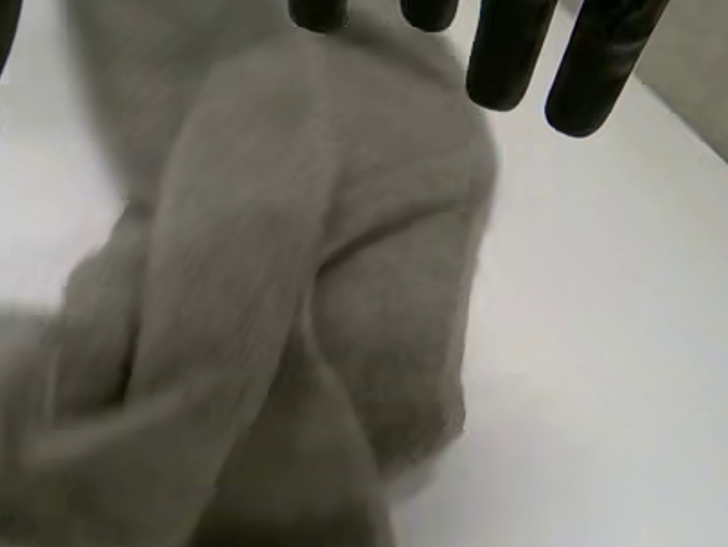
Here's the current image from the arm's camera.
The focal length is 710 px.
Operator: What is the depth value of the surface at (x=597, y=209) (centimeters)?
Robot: 54.3 cm
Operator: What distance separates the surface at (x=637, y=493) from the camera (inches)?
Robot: 14.9 in
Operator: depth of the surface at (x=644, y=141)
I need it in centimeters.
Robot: 65.0 cm
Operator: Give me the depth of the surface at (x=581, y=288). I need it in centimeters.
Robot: 48.0 cm
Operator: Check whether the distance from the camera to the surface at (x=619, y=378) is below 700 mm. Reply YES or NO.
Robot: YES
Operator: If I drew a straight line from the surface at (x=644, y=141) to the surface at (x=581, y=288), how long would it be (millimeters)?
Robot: 236 mm
